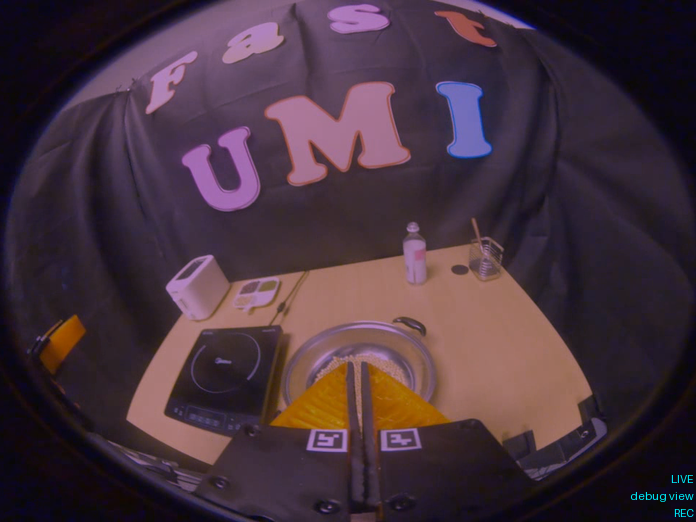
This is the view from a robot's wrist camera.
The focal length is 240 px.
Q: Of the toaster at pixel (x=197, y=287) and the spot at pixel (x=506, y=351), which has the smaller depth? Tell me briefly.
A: The spot at pixel (x=506, y=351), by the look of it.
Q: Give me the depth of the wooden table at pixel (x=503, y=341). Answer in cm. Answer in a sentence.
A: The wooden table at pixel (x=503, y=341) sits about 39.3 centimeters away.
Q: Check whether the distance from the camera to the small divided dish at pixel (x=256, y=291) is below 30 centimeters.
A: no
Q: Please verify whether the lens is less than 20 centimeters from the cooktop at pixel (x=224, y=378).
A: no
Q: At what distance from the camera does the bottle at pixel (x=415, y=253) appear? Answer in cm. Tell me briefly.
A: Maybe 58.9 centimeters.
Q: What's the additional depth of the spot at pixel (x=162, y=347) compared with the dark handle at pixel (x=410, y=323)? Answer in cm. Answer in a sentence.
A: It's 7.4 centimeters deeper.
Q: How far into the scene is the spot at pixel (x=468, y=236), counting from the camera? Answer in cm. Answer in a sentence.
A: It's about 74.7 centimeters away.
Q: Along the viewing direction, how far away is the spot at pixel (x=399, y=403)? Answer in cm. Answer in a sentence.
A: The spot at pixel (x=399, y=403) sits about 8.9 centimeters away.
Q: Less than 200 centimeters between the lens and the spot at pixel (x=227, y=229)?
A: yes
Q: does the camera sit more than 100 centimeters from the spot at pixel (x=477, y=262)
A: no
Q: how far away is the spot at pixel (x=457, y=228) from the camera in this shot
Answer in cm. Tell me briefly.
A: Around 73.0 centimeters.
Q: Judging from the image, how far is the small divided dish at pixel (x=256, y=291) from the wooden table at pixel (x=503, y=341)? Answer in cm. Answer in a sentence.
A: That's roughly 74.9 centimeters.
